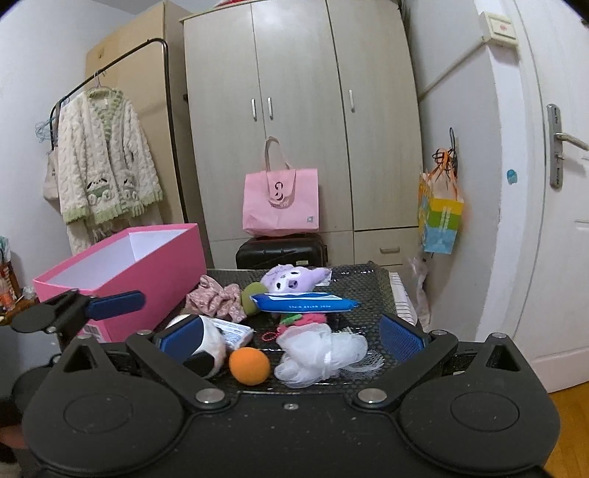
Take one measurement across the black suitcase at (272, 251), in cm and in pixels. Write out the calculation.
Actual size ≈ 36.6 cm
Edge pixels: (235, 254), (326, 249)
Apparent size = √((326 − 235)² + (254 − 249)²) = 91 px
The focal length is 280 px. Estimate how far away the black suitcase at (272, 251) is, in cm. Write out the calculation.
Distance = focal length × actual size ÷ apparent size = 280 × 36.6 ÷ 91 = 112.6 cm
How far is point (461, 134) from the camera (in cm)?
68.8
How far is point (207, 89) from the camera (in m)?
1.051
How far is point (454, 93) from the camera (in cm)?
67.0
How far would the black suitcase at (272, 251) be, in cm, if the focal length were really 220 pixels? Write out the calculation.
Distance = focal length × actual size ÷ apparent size = 220 × 36.6 ÷ 91 = 88.5 cm
